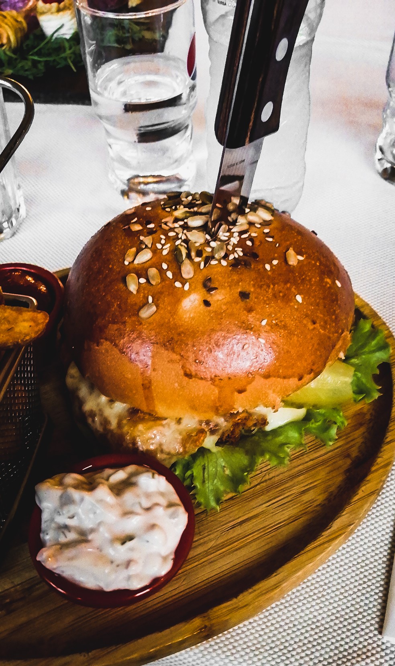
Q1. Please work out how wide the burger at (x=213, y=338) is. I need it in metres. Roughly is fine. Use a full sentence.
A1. The real width of the burger at (x=213, y=338) is roughly 0.11m.

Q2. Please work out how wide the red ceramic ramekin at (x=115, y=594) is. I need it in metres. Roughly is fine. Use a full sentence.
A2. The real width of the red ceramic ramekin at (x=115, y=594) is roughly 0.06m.

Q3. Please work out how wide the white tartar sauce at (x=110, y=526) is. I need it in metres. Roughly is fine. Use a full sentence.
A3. The real width of the white tartar sauce at (x=110, y=526) is roughly 0.05m.

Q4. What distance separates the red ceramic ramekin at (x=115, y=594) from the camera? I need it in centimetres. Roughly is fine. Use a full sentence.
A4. Seen from the camera, the red ceramic ramekin at (x=115, y=594) lies at a depth of 30cm.

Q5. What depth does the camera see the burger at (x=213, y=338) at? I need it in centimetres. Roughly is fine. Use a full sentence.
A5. Seen from the camera, the burger at (x=213, y=338) lies at a depth of 34cm.

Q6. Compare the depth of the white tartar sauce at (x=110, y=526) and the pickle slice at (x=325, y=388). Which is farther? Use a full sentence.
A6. Looking at the white tartar sauce at (x=110, y=526) and the pickle slice at (x=325, y=388), the one further back is the pickle slice.

